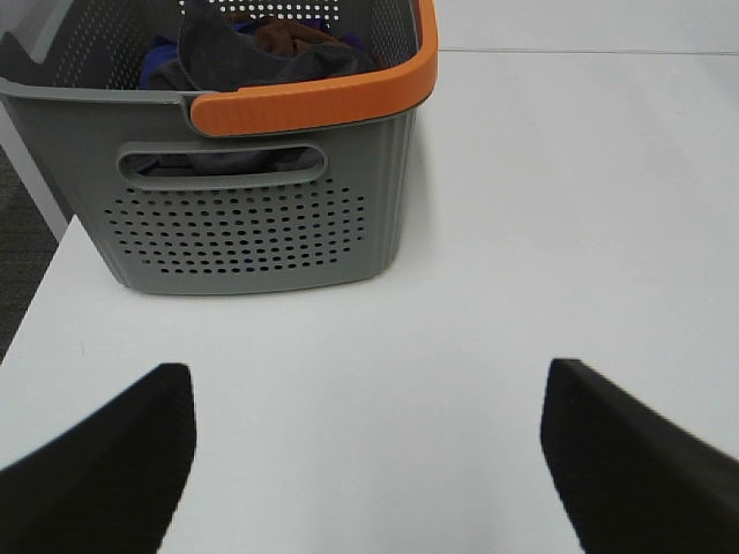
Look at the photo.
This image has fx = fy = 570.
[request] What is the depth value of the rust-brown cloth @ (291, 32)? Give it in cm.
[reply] 58.8
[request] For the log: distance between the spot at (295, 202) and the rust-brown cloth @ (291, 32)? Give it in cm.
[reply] 29.4
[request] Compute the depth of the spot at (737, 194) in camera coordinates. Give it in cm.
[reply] 53.6
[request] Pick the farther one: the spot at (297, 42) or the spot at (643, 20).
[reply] spot at (643, 20)
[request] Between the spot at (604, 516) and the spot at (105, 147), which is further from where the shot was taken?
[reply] spot at (105, 147)
